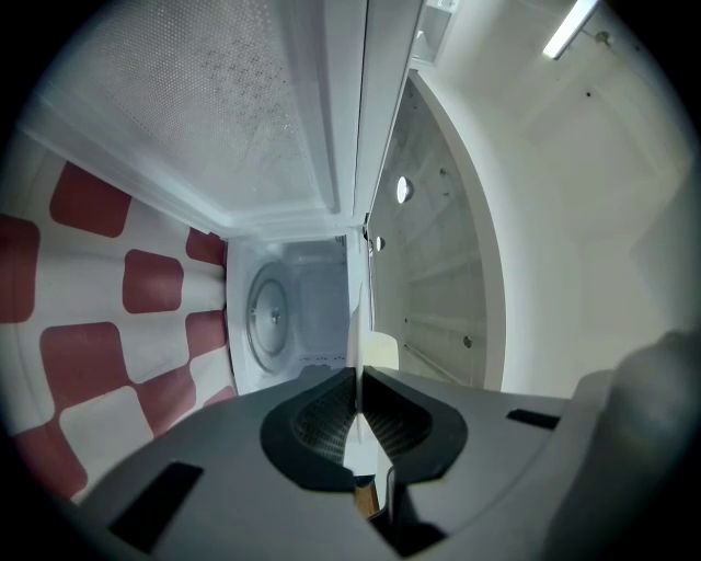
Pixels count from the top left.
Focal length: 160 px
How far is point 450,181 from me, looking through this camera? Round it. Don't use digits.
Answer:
two hundred fifty-seven centimetres
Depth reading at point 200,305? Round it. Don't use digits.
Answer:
twenty centimetres
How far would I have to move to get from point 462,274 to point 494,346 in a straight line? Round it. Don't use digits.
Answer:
two hundred one centimetres
